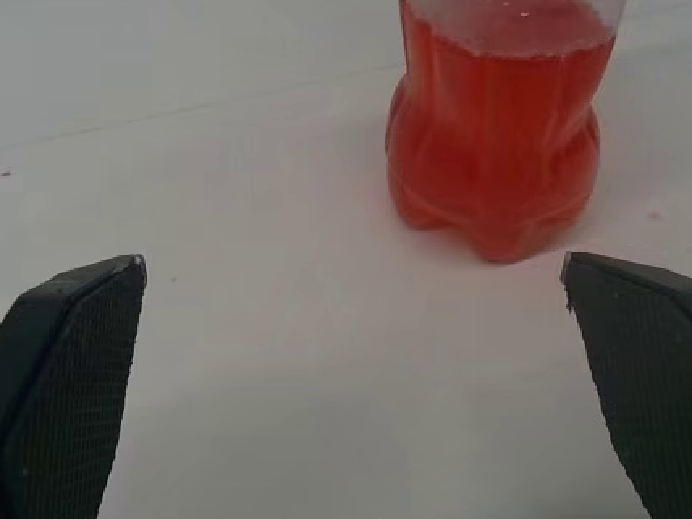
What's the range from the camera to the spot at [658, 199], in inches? Its depth is about 8.0 inches.
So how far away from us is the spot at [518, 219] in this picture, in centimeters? Its depth is about 17.9 centimeters.
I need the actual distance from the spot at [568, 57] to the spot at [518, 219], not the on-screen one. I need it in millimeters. Estimated: 50 millimeters.
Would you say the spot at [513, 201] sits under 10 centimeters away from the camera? No
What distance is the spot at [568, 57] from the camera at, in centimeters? Depth: 14.3 centimeters.
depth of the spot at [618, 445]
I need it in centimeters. It's roughly 9.0 centimeters from the lens.
